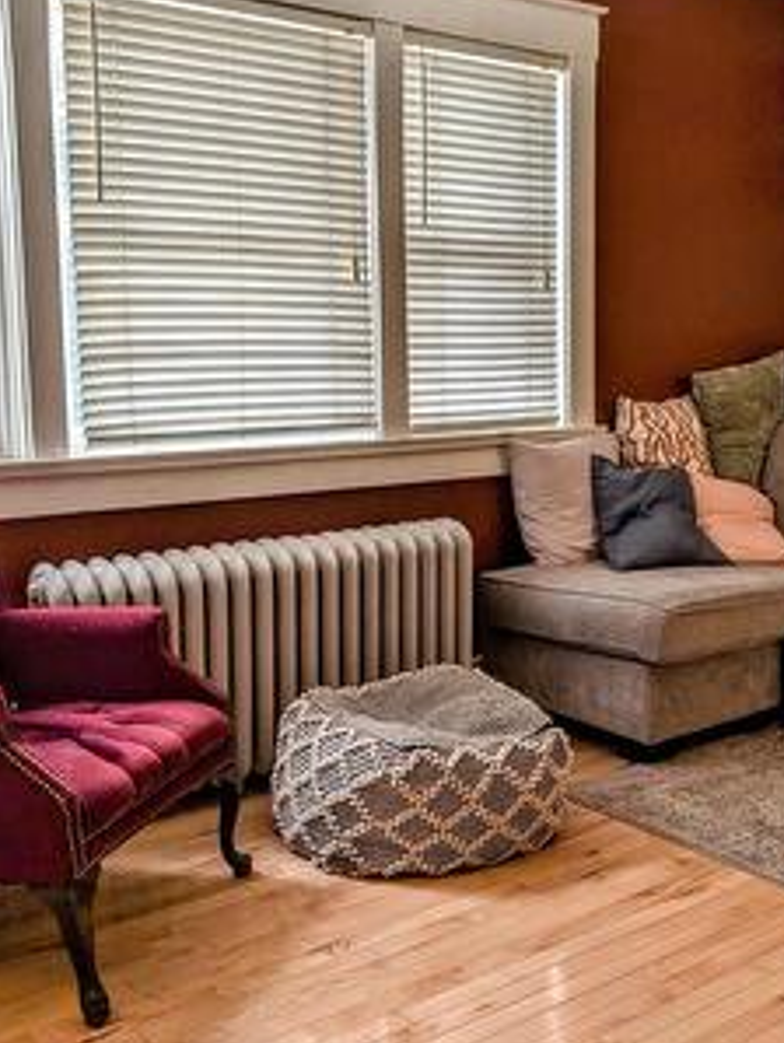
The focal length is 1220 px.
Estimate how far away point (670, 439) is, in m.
4.20
